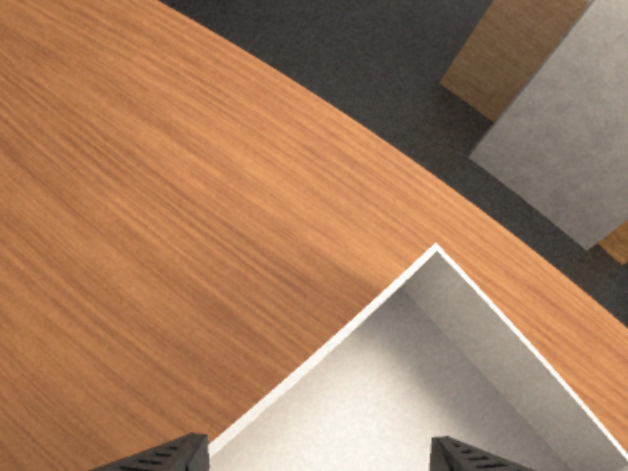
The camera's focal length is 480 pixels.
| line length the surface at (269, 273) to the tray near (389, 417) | 0.089 metres |
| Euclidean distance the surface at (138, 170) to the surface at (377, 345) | 0.152 metres |
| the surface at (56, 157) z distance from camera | 0.226 metres |
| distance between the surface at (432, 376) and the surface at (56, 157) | 0.225 metres |
